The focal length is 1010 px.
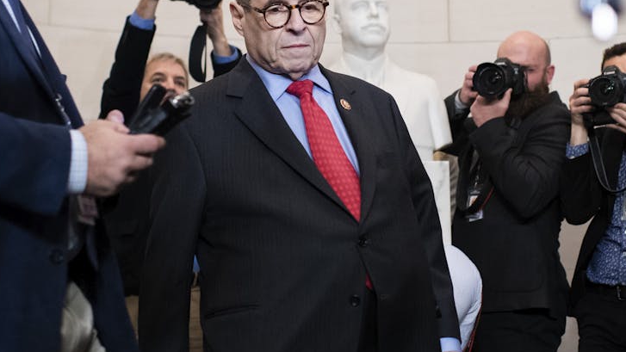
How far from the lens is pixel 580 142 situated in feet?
13.0

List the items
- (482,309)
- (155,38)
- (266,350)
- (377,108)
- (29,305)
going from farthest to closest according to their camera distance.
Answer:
(155,38), (482,309), (377,108), (266,350), (29,305)

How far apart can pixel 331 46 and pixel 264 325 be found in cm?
417

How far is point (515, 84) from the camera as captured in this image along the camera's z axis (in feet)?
13.7

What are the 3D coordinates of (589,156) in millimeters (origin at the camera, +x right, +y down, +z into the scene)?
(1092, -78, 3947)

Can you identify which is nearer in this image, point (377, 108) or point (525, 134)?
point (377, 108)

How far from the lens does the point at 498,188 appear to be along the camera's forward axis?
158 inches

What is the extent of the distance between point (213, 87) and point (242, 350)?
69 centimetres

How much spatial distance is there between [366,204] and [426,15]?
428 cm

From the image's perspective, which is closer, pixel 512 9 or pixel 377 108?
pixel 377 108

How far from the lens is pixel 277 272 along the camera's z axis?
2279 millimetres

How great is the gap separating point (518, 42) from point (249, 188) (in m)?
2.45

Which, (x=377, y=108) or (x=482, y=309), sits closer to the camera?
(x=377, y=108)

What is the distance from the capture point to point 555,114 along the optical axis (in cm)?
418

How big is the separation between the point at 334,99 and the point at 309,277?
0.52 m

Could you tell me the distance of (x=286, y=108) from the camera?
252 cm

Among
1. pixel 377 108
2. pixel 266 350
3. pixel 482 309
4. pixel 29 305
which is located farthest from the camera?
pixel 482 309

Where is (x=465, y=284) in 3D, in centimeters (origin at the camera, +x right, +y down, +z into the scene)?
(49, 35, 320)

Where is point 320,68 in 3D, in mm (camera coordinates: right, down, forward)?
(21, -287, 2675)

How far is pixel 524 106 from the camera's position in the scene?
14.0 ft

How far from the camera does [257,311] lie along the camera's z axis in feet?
7.44

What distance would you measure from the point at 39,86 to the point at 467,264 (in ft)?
6.17

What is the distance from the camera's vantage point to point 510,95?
418 cm
